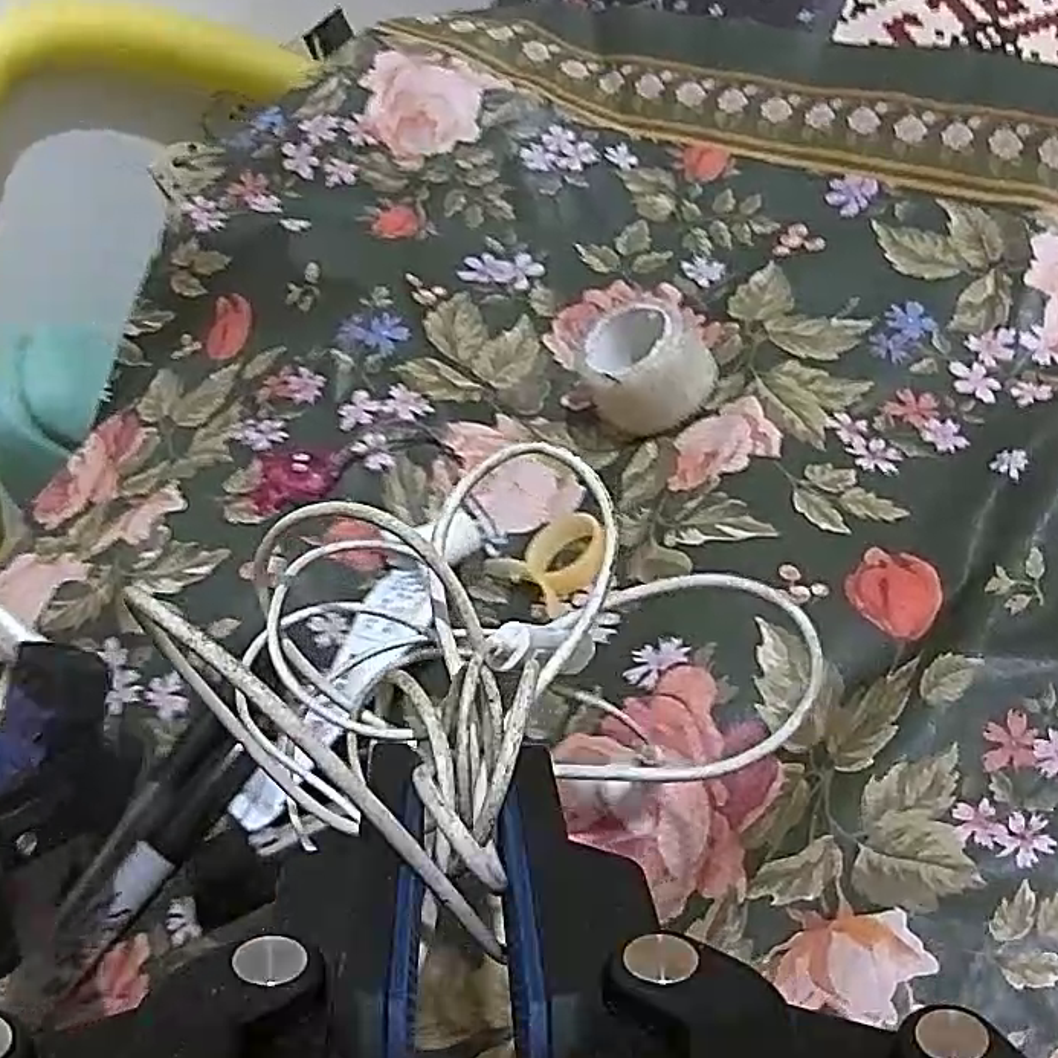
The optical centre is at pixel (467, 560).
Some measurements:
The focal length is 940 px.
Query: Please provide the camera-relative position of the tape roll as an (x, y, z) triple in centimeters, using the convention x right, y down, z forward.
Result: [6.1, -5.5, 27.4]
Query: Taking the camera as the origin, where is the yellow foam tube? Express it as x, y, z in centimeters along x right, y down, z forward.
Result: [-34.4, -47.9, 74.6]
